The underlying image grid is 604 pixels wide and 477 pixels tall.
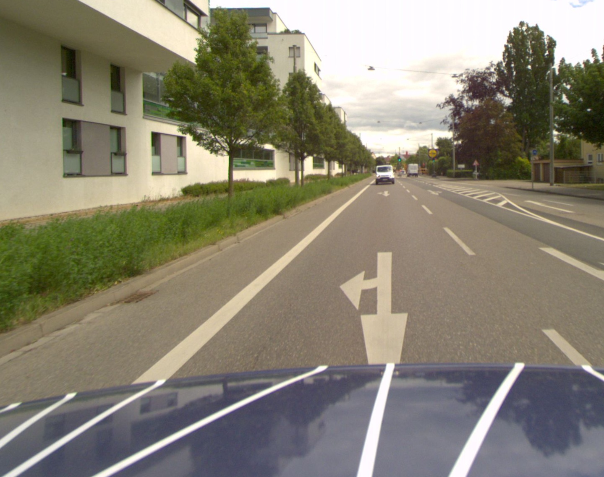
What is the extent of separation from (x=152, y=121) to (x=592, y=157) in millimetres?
39969

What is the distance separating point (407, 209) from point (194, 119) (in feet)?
27.0

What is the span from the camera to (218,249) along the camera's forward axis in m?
8.67

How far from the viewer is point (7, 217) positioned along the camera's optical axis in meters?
15.0

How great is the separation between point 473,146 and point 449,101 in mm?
17218

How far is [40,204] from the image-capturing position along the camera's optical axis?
16.1 m

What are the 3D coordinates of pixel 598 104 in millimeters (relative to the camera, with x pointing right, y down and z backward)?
(17967, -7859, -18997)

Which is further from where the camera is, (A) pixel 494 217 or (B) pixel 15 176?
(B) pixel 15 176

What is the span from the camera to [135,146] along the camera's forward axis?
2068 centimetres

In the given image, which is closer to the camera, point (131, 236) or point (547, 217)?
point (131, 236)

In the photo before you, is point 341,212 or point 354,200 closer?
point 341,212

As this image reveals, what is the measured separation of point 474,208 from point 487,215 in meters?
2.30

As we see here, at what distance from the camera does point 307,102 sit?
22981 mm

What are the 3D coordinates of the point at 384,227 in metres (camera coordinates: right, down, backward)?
(2.44, -0.30, -10.90)

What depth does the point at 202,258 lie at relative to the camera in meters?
7.99

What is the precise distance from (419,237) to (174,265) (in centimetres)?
508

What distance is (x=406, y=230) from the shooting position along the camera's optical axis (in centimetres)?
998

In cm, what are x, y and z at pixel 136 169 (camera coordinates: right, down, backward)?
(-775, -353, -2087)

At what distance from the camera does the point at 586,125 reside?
2173 centimetres

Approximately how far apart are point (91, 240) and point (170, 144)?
18.4 metres

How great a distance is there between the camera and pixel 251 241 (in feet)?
33.3

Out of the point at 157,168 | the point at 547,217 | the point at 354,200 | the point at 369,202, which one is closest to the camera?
the point at 547,217

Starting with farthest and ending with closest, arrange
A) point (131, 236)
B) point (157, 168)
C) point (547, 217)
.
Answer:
1. point (157, 168)
2. point (547, 217)
3. point (131, 236)
